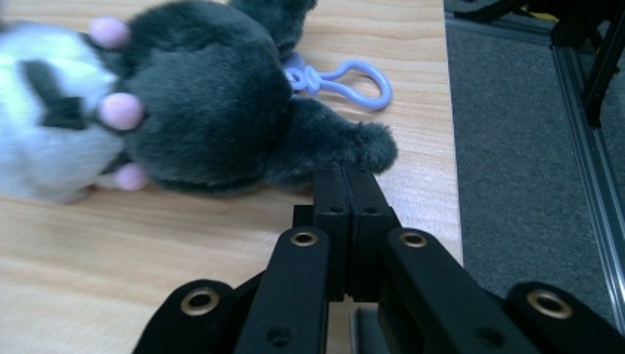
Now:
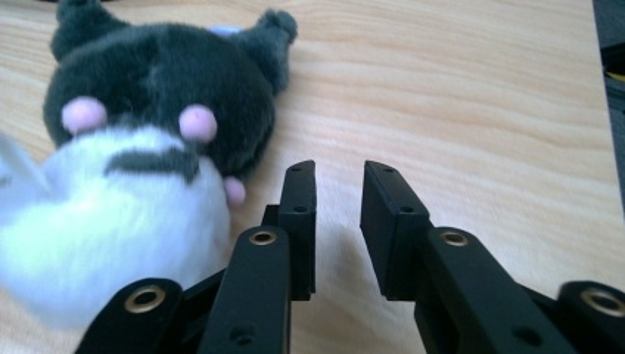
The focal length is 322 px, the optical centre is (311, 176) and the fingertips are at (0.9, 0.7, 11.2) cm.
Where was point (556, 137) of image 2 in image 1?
[397, 34]
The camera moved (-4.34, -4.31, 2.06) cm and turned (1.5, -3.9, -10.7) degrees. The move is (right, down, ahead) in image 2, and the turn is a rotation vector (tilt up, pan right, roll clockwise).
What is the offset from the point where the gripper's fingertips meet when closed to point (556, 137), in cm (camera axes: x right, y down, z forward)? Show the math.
In image 1: (397, 34)
Lens distortion: small
Without the rotation = (397, 34) rotated by (-1.5, 3.9, 10.7) degrees = (444, 61)
Shift in x = 444 − 556 = -112 px
Pixels from centre = 444 − 311 = 133 px
Depth = (focal length × move right − pixels from centre × move ahead) ÷ shift = (322 × (-4.34) − 133 × 2.06) ÷ (-112) = (-1397.48 − 273.98) ÷ (-112) = -1671.46 ÷ (-112) = 14.9 cm
Right of the camera ≈ 11.5 cm
Down from the camera ≈ -1.8 cm
Offset = (right, down, depth) − fingertips = (11.5, -1.8, 14.9) − (0.9, 0.7, 11.2) = (10.6, -2.5, 3.7) cm
Between the fingers? no
